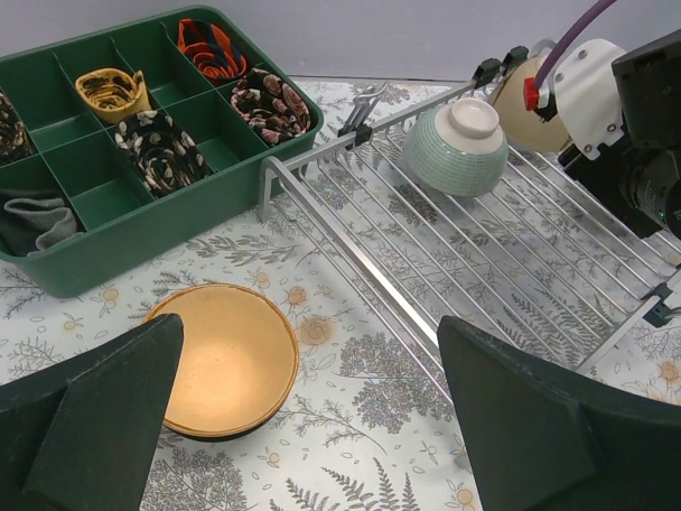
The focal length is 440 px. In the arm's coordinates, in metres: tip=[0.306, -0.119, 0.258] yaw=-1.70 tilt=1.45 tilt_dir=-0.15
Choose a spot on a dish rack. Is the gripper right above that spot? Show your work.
Dish rack: at (530, 260)
Going straight down, the gripper lands at: (267, 454)
Offset right in the image ≈ 0.273 m
Offset up in the image ≈ 0.203 m
Image right, in the arm's axes = (cos(yaw), sin(yaw)) = (cos(-1.70), sin(-1.70)) = (-0.129, -0.992)
Image up, in the arm's axes = (-sin(yaw), cos(yaw)) = (0.992, -0.129)
Move = offset right × image right + offset up × image up = 0.273 × (-0.129, -0.992) + 0.203 × (0.992, -0.129) = (0.166, -0.297) m
Target = tip + move = (0.306, -0.119) + (0.166, -0.297) = (0.472, -0.416) m
Length of the move = √(0.166² + (-0.297)²) = 0.340 m
Lined up (within 0.02 m)? 0.340 ≥ 0.02, so no
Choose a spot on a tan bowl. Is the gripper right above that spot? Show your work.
Tan bowl: at (236, 374)
Going straight down, the gripper lands at: (267, 454)
Offset right in the image ≈ -0.027 m
Offset up in the image ≈ 0.038 m
Image right, in the arm's axes = (cos(yaw), sin(yaw)) = (cos(-1.70), sin(-1.70)) = (-0.129, -0.992)
Image up, in the arm's axes = (-sin(yaw), cos(yaw)) = (0.992, -0.129)
Move = offset right × image right + offset up × image up = -0.027 × (-0.129, -0.992) + 0.038 × (0.992, -0.129) = (0.041, 0.022) m
Target = tip + move = (0.306, -0.119) + (0.041, 0.022) = (0.347, -0.097) m
Length of the move = √(0.041² + 0.022²) = 0.047 m
Lined up (within 0.02 m)? 0.047 ≥ 0.02, so no
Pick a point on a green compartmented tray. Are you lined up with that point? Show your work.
Green compartmented tray: at (132, 226)
Going straight down, the gripper lands at: (267, 454)
Offset right in the image ≈ -0.121 m
Offset up in the image ≈ 0.153 m
Image right, in the arm's axes = (cos(yaw), sin(yaw)) = (cos(-1.70), sin(-1.70)) = (-0.129, -0.992)
Image up, in the arm's axes = (-sin(yaw), cos(yaw)) = (0.992, -0.129)
Move = offset right × image right + offset up × image up = -0.121 × (-0.129, -0.992) + 0.153 × (0.992, -0.129) = (0.167, 0.100) m
Target = tip + move = (0.306, -0.119) + (0.167, 0.100) = (0.473, -0.019) m
Length of the move = √(0.167² + 0.100²) = 0.195 m
Lined up (within 0.02 m)? 0.195 ≥ 0.02, so no
